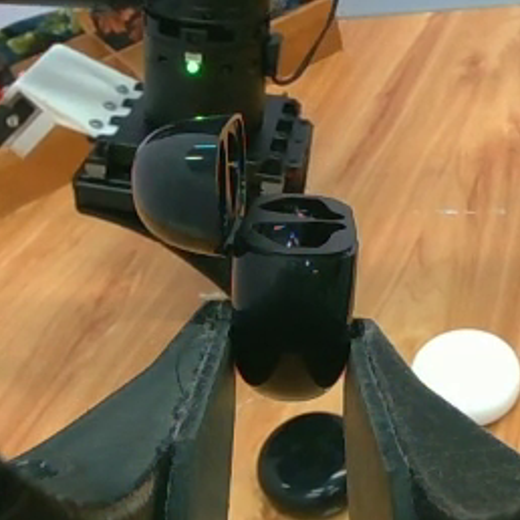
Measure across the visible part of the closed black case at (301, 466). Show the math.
Real size ≈ 4.5 cm
Opposite edges: (301, 416), (301, 518)
Size in pixels = 518 − 416 = 102 px
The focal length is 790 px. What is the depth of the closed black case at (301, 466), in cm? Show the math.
Depth = focal length × real size / size in pixels = 790 × 4.5 / 102 = 34.9 cm
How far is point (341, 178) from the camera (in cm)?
53.1
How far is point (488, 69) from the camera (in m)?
0.601
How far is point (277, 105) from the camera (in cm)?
38.7
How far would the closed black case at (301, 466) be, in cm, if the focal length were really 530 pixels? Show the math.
Depth = focal length × real size / size in pixels = 530 × 4.5 / 102 = 23.4 cm
